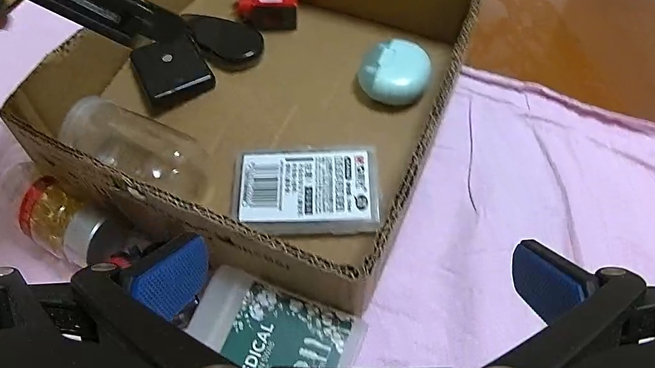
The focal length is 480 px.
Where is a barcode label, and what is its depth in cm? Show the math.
Location: (298, 186)
Edge pixels: (239, 188), (370, 185)
Size in pixels = sqrt((370 - 239)**2 + (188 - 185)**2) = 131 px
Real size ~ 7.8 cm
Depth = focal length * real size / size in pixels = 480 * 7.8 / 131 = 28.6 cm
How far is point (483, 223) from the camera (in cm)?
29.8
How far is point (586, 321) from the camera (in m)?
0.076
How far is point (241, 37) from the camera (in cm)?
35.5
